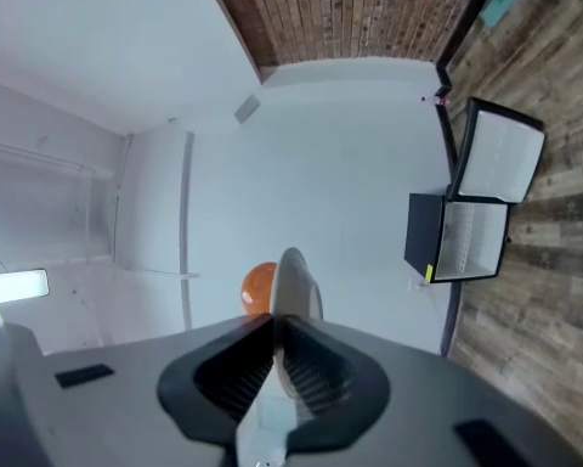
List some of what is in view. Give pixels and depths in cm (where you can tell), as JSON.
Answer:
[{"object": "plate", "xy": [295, 285]}, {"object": "sausage", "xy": [256, 285], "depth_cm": 12.8}]

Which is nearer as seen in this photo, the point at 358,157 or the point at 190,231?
the point at 358,157

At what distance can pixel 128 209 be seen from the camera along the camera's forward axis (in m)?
1.41

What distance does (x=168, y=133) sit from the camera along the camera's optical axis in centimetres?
134.6

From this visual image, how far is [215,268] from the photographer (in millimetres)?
1321

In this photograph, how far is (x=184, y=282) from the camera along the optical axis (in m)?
1.34

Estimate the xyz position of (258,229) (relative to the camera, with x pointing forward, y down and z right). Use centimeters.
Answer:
(126.0, -2.8, -23.2)

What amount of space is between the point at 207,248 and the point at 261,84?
4.272 ft

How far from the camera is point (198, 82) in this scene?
965 millimetres

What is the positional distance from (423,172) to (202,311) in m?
1.95

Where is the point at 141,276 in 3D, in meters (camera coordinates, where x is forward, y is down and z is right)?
(1.401, 0.423, -1.391)

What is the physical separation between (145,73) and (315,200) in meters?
1.48

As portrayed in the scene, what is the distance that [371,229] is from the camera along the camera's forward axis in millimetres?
1131

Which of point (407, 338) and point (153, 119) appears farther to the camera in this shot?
point (153, 119)

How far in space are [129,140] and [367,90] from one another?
2.32 metres

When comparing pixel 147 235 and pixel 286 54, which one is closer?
pixel 286 54

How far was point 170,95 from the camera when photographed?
40.79 inches

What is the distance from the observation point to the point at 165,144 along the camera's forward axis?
53.06 inches
